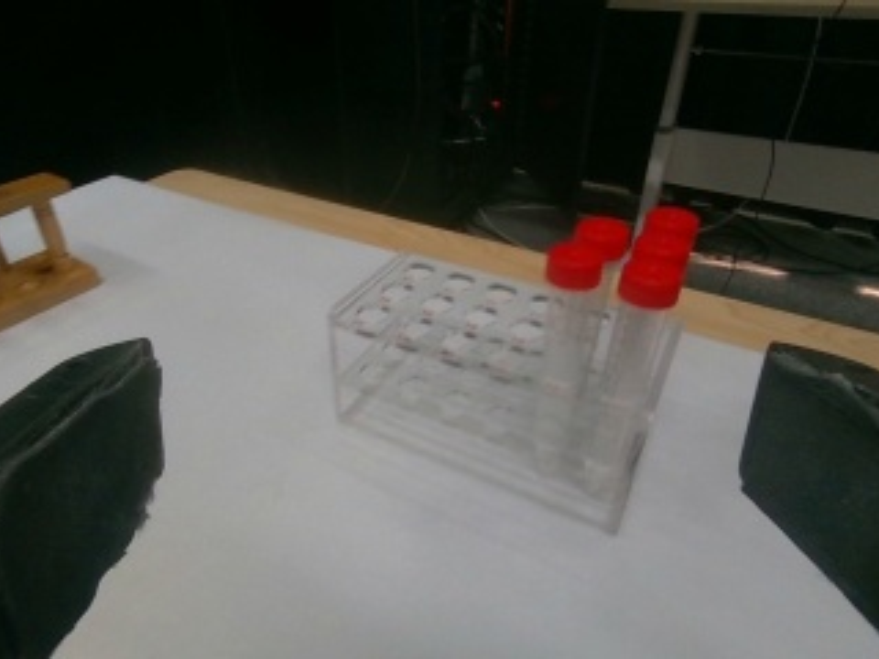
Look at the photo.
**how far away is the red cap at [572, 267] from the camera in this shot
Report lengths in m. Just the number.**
0.220

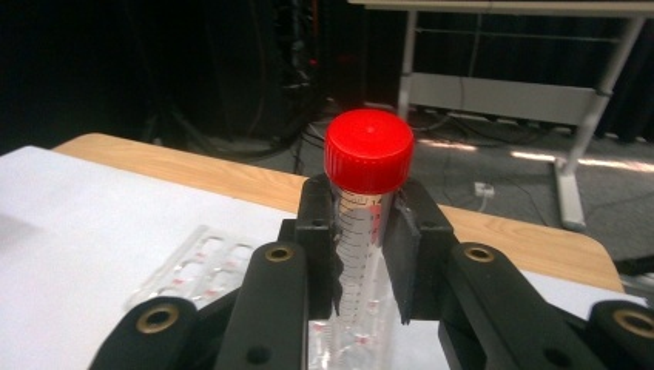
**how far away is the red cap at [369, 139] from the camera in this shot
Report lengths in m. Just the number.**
0.067

